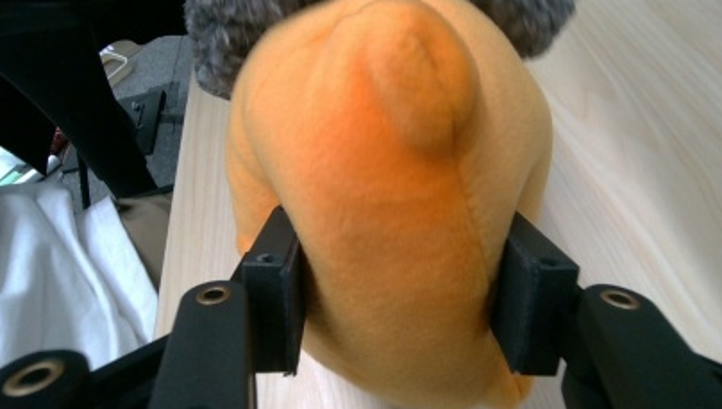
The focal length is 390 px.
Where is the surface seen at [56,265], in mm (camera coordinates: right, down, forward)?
(-210, 42, 262)

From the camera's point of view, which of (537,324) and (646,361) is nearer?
(646,361)

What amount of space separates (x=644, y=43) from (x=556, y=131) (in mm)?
93

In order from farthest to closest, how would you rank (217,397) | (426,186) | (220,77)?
1. (220,77)
2. (426,186)
3. (217,397)

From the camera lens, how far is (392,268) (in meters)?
0.077

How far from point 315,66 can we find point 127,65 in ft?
5.956

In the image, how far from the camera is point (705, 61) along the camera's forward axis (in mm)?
224

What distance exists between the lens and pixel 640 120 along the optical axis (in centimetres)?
20.8

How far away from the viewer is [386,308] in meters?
0.079

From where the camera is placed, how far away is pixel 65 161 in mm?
1253

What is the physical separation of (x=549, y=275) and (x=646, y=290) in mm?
124

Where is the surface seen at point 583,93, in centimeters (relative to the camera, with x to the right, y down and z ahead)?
(12.8, -6.4, 22.4)

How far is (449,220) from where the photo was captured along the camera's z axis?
0.247ft

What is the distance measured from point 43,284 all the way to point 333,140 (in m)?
0.276

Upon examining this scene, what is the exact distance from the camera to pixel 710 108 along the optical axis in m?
0.206

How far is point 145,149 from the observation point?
1230mm

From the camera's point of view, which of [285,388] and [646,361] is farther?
[285,388]

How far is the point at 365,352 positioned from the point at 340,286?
0.67 inches

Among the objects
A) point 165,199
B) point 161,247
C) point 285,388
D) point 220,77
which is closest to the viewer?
point 220,77

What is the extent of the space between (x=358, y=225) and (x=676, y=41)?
0.270m

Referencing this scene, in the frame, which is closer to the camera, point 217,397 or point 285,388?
point 217,397

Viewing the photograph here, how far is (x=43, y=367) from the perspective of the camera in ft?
0.179

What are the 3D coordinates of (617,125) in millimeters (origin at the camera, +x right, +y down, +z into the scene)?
(137, -42, 208)
